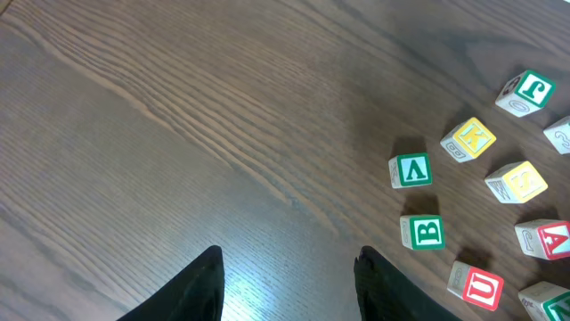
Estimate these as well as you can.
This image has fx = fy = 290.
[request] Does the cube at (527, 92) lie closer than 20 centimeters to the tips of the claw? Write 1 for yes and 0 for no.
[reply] 0
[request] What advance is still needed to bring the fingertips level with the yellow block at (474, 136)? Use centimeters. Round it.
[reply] The yellow block at (474, 136): 19 centimeters.
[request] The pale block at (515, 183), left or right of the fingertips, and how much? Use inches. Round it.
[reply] 8 inches to the right.
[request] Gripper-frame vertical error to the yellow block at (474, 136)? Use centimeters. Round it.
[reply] You'd move 3 centimeters down.
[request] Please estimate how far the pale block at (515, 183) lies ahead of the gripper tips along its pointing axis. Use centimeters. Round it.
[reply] Approximately 16 centimeters.
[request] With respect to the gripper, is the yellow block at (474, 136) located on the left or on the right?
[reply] Right!
